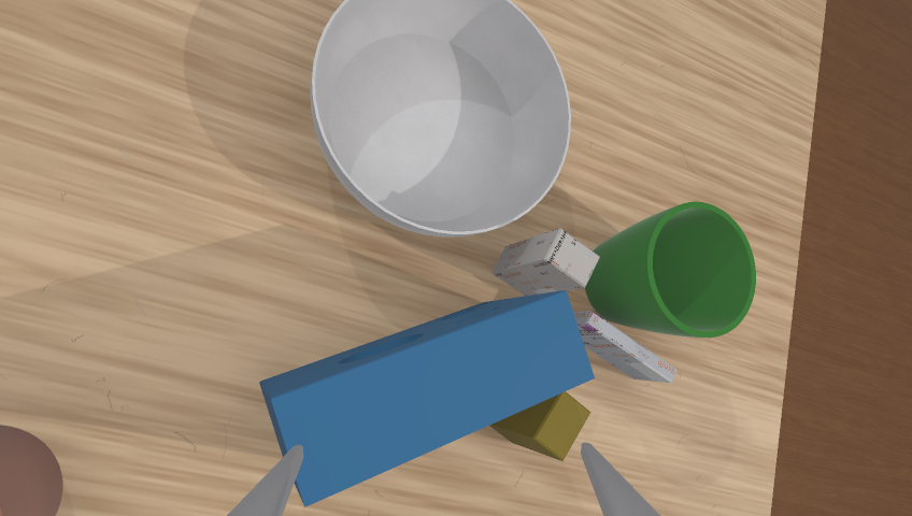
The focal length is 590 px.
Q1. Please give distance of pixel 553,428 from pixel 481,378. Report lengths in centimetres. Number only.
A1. 5.8

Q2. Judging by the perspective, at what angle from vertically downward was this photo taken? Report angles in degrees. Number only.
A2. 22

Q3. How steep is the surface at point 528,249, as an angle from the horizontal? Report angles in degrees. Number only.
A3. 90

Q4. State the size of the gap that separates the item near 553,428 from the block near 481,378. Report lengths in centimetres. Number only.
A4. 0.7

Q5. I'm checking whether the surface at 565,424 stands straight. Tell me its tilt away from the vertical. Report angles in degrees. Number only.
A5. 90

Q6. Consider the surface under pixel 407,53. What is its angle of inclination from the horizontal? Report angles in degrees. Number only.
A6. 0

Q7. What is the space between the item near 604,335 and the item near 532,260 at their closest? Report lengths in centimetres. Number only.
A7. 2.1

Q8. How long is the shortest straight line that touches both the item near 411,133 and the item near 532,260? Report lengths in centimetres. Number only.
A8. 1.2

